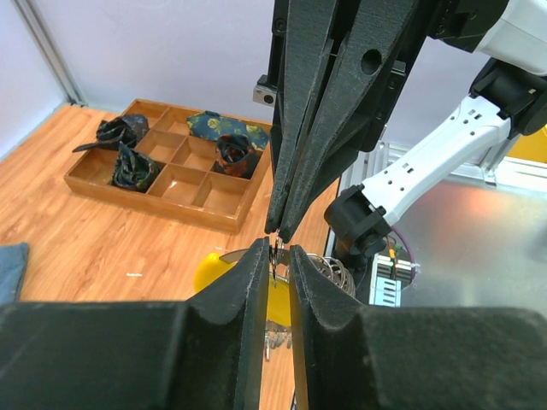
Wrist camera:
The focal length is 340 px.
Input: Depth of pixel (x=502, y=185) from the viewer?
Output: Close to 69.0 cm.
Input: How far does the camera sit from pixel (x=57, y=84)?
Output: Close to 83.5 cm.
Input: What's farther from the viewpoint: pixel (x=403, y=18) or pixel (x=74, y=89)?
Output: My answer is pixel (x=74, y=89).
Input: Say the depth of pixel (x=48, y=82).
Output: Roughly 81.0 cm.
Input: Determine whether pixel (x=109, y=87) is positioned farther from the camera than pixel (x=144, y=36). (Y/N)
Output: Y.
